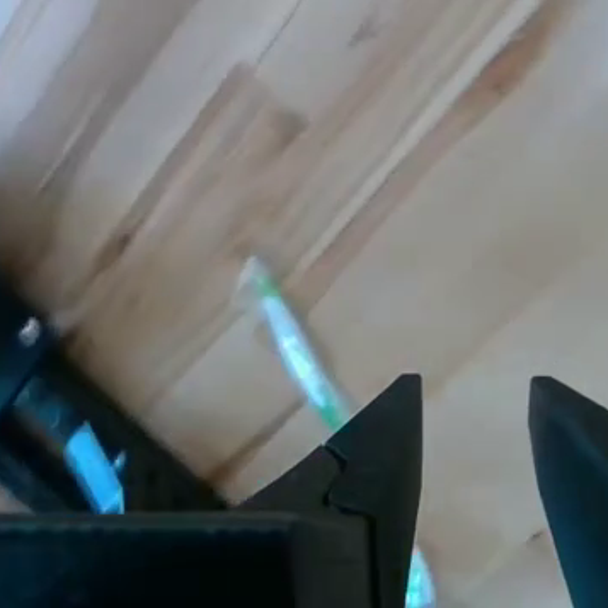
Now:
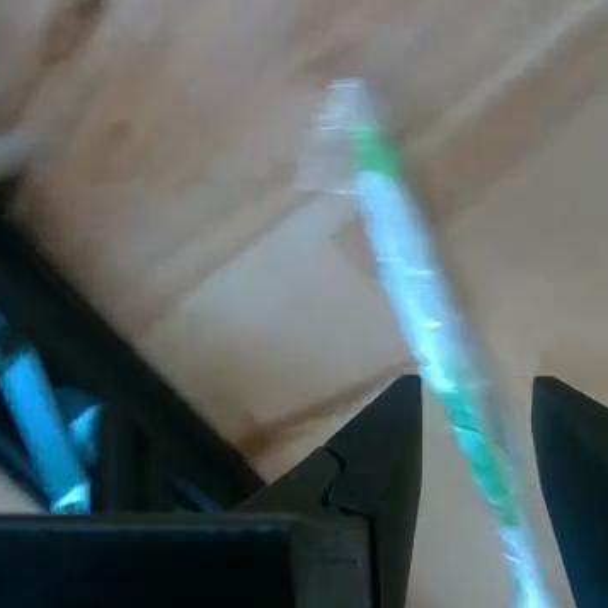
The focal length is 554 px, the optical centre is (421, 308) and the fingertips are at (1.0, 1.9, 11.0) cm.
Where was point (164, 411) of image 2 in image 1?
[164, 458]
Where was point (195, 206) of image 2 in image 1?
[175, 332]
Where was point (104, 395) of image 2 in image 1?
[130, 450]
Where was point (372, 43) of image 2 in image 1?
[261, 237]
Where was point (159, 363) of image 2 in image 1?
[156, 431]
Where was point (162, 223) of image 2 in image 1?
[157, 345]
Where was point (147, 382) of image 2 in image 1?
[152, 443]
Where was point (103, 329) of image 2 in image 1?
[126, 412]
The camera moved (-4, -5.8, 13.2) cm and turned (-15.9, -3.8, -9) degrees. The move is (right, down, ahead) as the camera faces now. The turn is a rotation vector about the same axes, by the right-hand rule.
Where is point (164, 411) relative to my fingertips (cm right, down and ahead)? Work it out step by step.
Same point in image 1: (164, 458)
Lens distortion: small
Without the rotation = (164, 458) rotated by (15.9, 3.8, 9) degrees = (206, 263)
Shift in y = 263 − 411 = -148 px
Pixels from centre = 263 − 308 = -45 px
Depth = (focal length × move down − pixels from centre × move ahead) ÷ shift = (554 × (-5.8) − (-45) × 13.2) ÷ (-148) = (-3213.2 − (-594)) ÷ (-148) = -2619.2 ÷ (-148) = 17.7 cm
Right of the camera = (x − centre x) × depth ÷ focal length = (164 − 421) × 17.7 ÷ 554 = -8.2 cm
Down from the camera = (y − centre y) × depth ÷ focal length = (411 − 308) × 17.7 ÷ 554 = 3.3 cm
From the fingertips = (right, down, depth) − fingertips = (-8.2, 3.3, 17.7) − (1.0, 1.9, 11.0) = (-9.2, 1.4, 6.7) cm
Would closing now pinch that exact spot? no
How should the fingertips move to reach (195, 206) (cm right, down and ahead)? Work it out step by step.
Same point in image 1: (175, 332)
Lens distortion: small
Without the rotation = (175, 332) rotated by (15.9, 3.8, 9) degrees = (221, 141)
Shift in y = 141 − 206 = -65 px
Pixels from centre = 141 − 308 = -167 px
Depth = (focal length × move down − pixels from centre × move ahead) ÷ shift = (554 × (-5.8) − (-167) × 13.2) ÷ (-65) = (-3213.2 − (-2204.4)) ÷ (-65) = -1008.8 ÷ (-65) = 15.5 cm
Right of the camera = (x − centre x) × depth ÷ focal length = (195 − 421) × 15.5 ÷ 554 = -6.3 cm
Down from the camera = (y − centre y) × depth ÷ focal length = (206 − 308) × 15.5 ÷ 554 = -2.9 cm
From the fingertips = (right, down, depth) − fingertips = (-6.3, -2.9, 15.5) − (1.0, 1.9, 11.0) = (-7.3, -4.8, 4.5) cm
Would closing now pinch that exact spot? no
